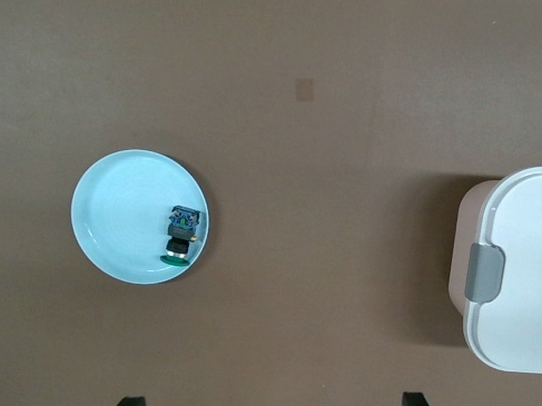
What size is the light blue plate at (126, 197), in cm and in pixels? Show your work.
True span ~ 18.5 cm
Edge pixels: (71, 217), (208, 217)
Apparent span = 208 - 71 = 137 px
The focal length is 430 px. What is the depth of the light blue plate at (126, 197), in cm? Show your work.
Distance from the camera = focal length * true span / apparent span = 430 * 18.5 / 137 = 58.1 cm
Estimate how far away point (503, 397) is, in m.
0.675
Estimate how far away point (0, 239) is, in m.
0.603
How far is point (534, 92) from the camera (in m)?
0.585
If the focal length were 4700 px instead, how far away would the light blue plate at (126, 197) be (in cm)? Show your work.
Distance from the camera = focal length * true span / apparent span = 4700 * 18.5 / 137 = 634.7 cm
